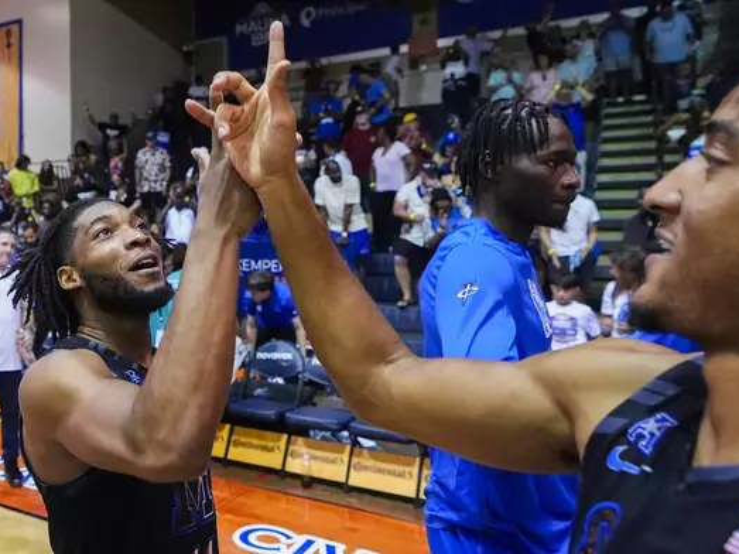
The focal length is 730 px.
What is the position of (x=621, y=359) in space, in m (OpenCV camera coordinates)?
(0.40, 0.13, 1.14)

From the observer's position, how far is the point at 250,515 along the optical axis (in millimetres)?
4677

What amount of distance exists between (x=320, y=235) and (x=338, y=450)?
4085 millimetres

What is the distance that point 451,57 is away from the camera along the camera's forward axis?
10.0 m

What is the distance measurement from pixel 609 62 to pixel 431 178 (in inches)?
118

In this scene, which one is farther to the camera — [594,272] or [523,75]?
[523,75]

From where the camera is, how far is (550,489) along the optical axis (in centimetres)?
179

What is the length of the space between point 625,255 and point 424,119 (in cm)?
773

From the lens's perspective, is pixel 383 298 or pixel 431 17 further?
pixel 431 17

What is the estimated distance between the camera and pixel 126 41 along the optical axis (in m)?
14.4

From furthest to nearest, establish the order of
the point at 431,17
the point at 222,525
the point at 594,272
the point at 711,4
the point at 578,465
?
1. the point at 431,17
2. the point at 594,272
3. the point at 222,525
4. the point at 578,465
5. the point at 711,4

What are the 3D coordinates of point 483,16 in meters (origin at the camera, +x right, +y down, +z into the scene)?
(1.80, -4.10, 11.41)

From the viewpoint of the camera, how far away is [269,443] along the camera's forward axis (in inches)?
216

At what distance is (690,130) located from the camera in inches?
256

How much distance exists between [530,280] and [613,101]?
7.91m

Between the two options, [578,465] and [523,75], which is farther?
[523,75]

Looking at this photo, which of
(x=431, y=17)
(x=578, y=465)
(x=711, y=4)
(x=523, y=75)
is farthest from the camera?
(x=431, y=17)

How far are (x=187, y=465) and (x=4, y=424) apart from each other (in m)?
4.55

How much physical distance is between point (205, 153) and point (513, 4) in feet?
34.8

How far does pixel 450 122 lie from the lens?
9716 millimetres

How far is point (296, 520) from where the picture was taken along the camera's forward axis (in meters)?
4.56

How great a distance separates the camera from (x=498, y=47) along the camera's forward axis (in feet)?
36.2

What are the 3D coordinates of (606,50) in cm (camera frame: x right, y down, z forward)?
(287, -274, 871)
